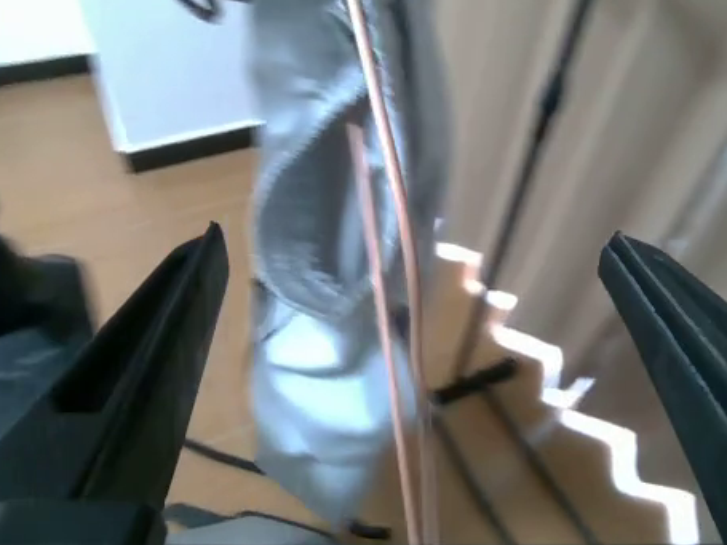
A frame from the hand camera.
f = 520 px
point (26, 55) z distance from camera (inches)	85.1
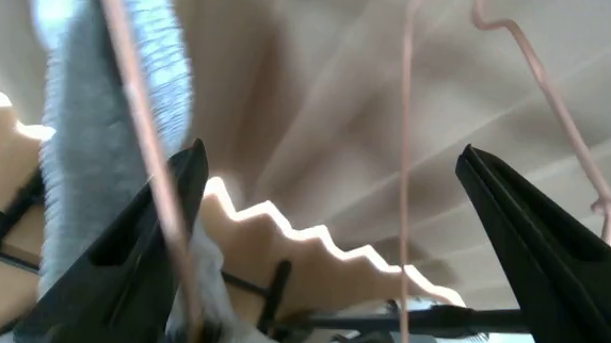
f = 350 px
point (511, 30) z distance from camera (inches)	15.9
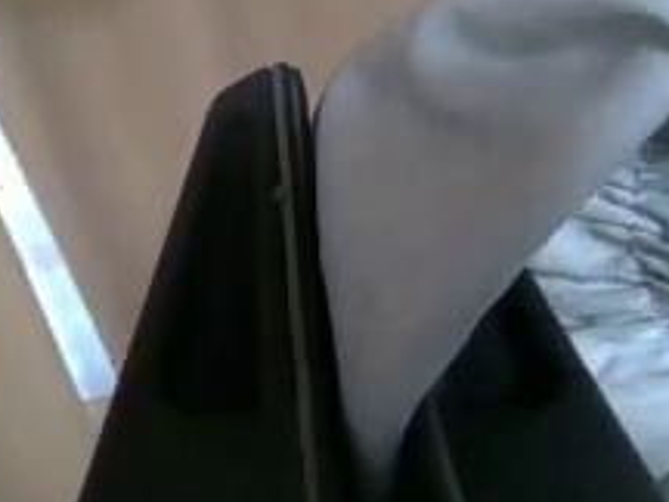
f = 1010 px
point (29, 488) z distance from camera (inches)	44.4
